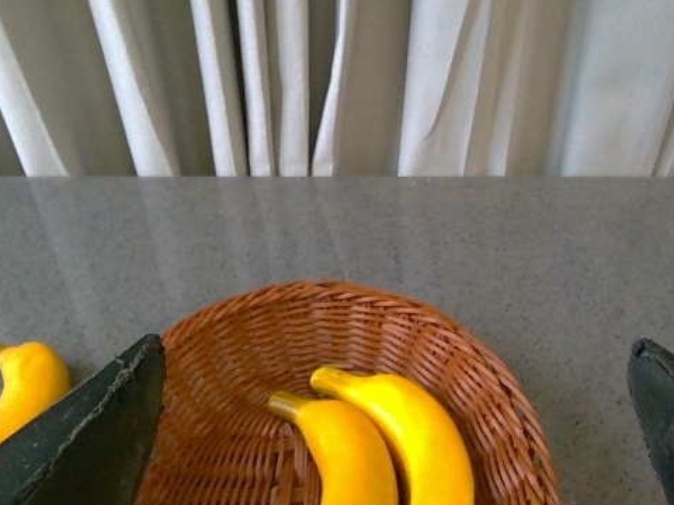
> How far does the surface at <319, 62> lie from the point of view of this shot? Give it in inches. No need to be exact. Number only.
23
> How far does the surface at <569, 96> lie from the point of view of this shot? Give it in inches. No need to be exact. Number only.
23
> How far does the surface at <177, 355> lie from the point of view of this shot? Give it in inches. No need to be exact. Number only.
14
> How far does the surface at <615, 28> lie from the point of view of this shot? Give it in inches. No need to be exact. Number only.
21
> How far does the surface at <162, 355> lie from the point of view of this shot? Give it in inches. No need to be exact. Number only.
4
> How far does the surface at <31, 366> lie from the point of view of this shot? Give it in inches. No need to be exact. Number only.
15
